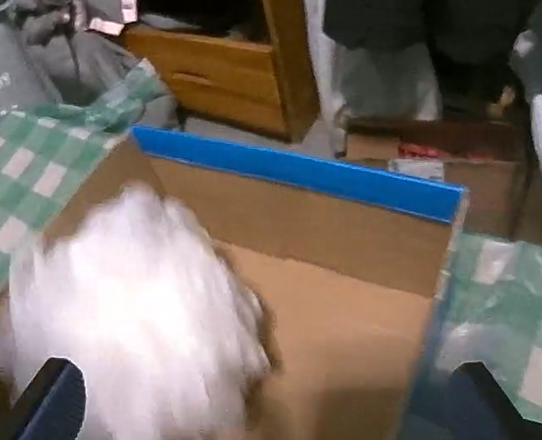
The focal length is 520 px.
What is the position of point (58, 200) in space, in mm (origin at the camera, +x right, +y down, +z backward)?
(-205, -20, -472)

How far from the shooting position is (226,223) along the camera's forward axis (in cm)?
37.4

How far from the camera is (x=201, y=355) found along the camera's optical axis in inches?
8.95

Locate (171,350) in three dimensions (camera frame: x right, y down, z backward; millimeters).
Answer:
(-44, 59, -224)

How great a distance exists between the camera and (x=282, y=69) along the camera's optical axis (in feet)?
2.664

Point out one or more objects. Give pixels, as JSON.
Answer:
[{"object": "box", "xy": [420, 294]}]

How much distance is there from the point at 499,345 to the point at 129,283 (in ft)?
0.713

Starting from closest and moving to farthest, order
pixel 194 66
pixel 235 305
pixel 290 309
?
pixel 235 305 → pixel 290 309 → pixel 194 66

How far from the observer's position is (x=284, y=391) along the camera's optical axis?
31.4cm

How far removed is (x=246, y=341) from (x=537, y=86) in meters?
0.483

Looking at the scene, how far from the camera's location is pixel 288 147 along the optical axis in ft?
3.086

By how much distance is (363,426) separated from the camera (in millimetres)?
287

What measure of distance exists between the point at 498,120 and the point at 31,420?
0.790 metres

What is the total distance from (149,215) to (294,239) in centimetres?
11.9

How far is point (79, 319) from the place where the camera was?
220mm

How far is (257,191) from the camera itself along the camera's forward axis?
32.2 cm

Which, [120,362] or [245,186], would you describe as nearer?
[120,362]

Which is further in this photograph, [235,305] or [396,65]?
[396,65]
